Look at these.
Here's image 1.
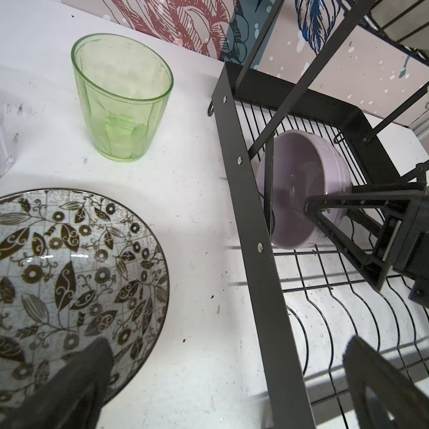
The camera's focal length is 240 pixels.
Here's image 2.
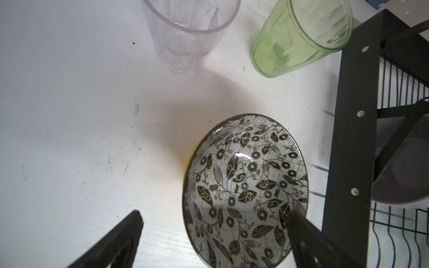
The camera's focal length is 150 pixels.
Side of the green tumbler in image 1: left.
